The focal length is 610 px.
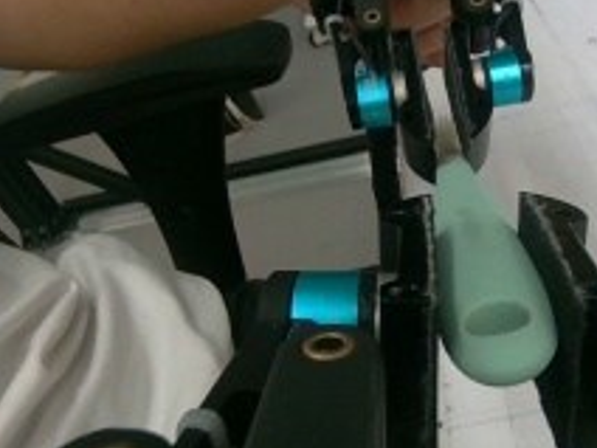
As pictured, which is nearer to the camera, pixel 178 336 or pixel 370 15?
pixel 370 15

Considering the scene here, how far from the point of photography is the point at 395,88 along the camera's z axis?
17.0cm

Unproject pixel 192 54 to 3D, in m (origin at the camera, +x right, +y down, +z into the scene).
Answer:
(-0.072, -0.119, 0.453)

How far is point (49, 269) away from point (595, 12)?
1.350ft

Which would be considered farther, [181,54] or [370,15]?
[181,54]

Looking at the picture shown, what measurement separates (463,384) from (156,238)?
1420mm

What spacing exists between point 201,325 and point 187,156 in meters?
0.169

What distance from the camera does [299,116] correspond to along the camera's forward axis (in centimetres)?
182.3

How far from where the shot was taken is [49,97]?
1.613 feet

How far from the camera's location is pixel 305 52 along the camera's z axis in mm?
2146

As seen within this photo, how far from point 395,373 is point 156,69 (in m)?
0.405

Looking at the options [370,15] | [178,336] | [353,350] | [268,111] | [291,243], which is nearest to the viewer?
[353,350]

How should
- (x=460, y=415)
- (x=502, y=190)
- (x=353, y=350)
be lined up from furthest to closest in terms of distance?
(x=502, y=190) > (x=460, y=415) > (x=353, y=350)

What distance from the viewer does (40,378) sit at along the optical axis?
31.2 cm

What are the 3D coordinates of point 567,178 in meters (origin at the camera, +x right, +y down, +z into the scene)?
(0.142, -0.024, 0.305)

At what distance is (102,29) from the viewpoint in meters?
0.389

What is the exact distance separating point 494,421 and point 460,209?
133mm

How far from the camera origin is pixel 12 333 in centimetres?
32.5

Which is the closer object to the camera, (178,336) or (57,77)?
(178,336)

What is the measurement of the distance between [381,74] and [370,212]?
128.9 cm

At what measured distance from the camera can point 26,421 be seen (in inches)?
11.90

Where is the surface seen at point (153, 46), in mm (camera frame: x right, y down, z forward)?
(-87, -110, 403)

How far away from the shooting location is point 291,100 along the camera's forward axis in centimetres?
191.0
